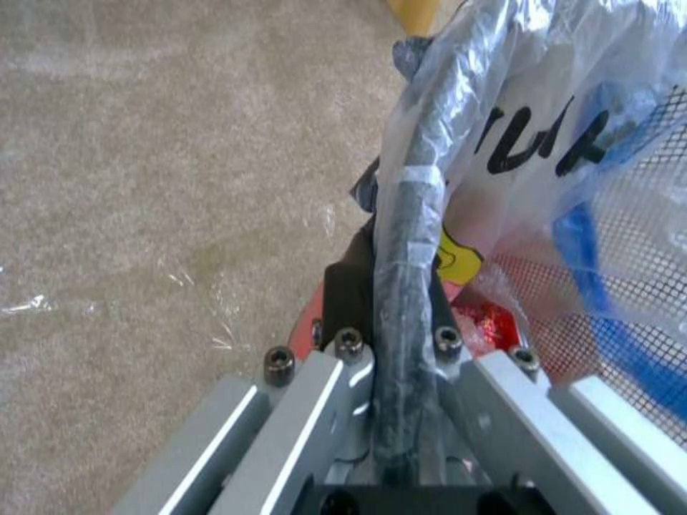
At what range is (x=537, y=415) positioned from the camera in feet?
0.22

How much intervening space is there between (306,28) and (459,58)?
740 mm

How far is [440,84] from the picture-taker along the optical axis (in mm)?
102

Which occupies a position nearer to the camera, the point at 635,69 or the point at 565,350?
the point at 635,69

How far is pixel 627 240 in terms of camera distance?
0.19 meters

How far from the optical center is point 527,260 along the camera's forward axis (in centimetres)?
21.5

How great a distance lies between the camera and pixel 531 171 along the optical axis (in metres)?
0.16

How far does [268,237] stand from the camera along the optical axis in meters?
0.54

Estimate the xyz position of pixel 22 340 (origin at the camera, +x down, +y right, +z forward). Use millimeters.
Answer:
(74, -370, 402)

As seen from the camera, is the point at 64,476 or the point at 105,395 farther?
the point at 105,395

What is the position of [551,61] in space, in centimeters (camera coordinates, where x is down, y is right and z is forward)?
(-5.2, 7.5, 12.5)

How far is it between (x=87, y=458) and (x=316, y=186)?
1.338 feet

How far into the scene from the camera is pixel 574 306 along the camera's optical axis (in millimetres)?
219

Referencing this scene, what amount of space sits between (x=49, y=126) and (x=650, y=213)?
0.69 m

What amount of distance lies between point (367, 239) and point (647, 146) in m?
0.14

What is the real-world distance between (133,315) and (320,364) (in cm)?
44.5

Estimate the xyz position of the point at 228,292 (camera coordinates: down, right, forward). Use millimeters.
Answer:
(38, -158, 486)

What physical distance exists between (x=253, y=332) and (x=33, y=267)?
0.912ft

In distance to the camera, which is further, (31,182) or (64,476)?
(31,182)

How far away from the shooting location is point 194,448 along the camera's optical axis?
0.220ft

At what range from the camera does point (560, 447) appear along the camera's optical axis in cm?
6.1

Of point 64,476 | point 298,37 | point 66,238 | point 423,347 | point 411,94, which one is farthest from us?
point 298,37

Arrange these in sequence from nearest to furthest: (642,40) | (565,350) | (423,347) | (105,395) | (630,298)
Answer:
(423,347), (642,40), (630,298), (565,350), (105,395)
